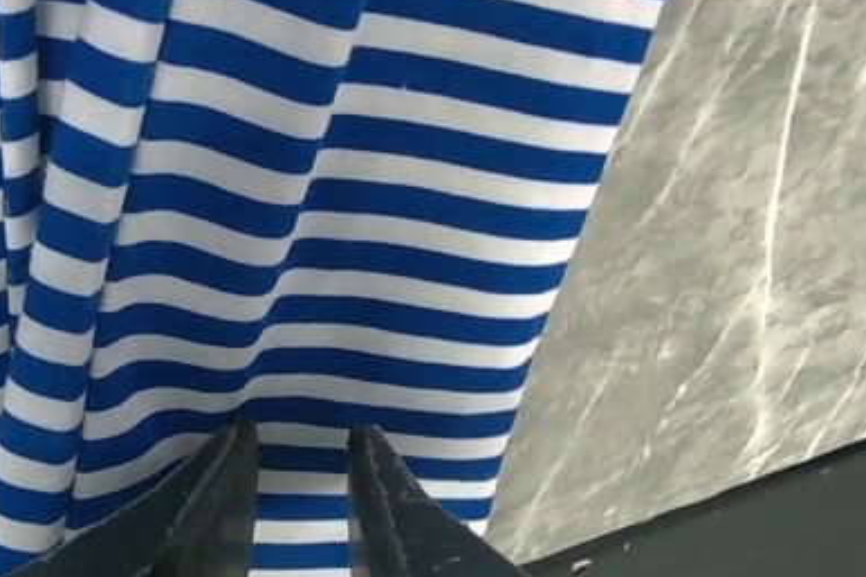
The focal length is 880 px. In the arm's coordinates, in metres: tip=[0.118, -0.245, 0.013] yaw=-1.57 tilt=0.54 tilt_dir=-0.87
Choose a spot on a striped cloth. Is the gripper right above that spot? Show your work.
Striped cloth: pixel (68, 129)
Going straight down, the gripper lands at: (296, 440)
Error right in the image ≈ -0.029 m
Error up in the image ≈ 0.057 m
Image right, in the arm's axes = (cos(yaw), sin(yaw)) = (cos(-1.57), sin(-1.57)) = (0.001, -1.000)
Image up, in the arm's axes = (-sin(yaw), cos(yaw)) = (1.000, 0.001)
Move = error right × image right + error up × image up = -0.029 × (0.001, -1.000) + 0.057 × (1.000, 0.001) = (0.057, 0.029) m
Target = tip + move = (0.118, -0.245) + (0.057, 0.029) = (0.175, -0.216) m
Distance to move = √(0.057² + 0.029²) = 0.064 m
Lined up (within 0.02 m)? 0.064 ≥ 0.02, so no
